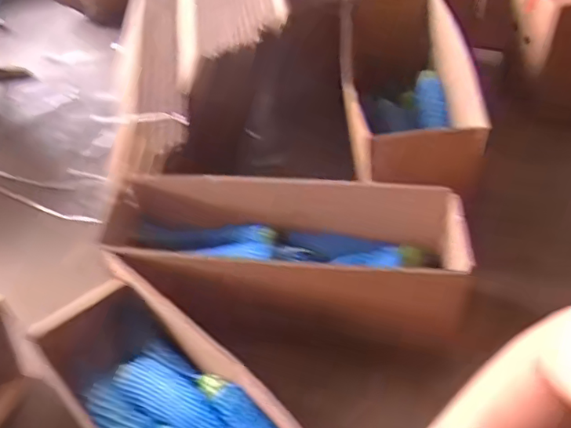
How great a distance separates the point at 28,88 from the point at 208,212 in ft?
2.879

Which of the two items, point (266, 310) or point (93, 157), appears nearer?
point (266, 310)

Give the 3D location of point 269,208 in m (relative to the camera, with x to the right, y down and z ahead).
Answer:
(-0.026, -0.007, 0.889)

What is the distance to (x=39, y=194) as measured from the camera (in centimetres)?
119.7

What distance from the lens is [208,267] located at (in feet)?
2.558

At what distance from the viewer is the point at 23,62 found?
1.511 meters

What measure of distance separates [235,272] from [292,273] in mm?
84

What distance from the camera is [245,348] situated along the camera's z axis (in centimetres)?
83.6

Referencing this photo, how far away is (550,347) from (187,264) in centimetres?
51.9

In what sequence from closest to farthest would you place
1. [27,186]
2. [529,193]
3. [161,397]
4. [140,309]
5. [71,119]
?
[161,397]
[140,309]
[529,193]
[27,186]
[71,119]

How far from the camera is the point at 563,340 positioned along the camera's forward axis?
1.241ft

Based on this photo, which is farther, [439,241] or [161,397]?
[439,241]

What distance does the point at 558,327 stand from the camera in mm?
392

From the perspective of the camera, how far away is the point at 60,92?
154.2 cm

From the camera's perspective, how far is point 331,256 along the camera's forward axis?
2.779ft

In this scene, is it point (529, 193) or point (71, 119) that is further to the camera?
point (71, 119)

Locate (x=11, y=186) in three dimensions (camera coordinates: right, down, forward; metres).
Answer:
(-0.605, -0.059, 1.222)

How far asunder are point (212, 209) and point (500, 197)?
57.5cm

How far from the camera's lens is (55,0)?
1.690 metres

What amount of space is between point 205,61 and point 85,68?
0.861m

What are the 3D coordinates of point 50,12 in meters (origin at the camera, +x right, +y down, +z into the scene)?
(-0.693, -0.594, 1.663)

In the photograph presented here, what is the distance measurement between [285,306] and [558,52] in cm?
75.0

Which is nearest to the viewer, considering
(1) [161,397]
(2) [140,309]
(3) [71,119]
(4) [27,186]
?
(1) [161,397]
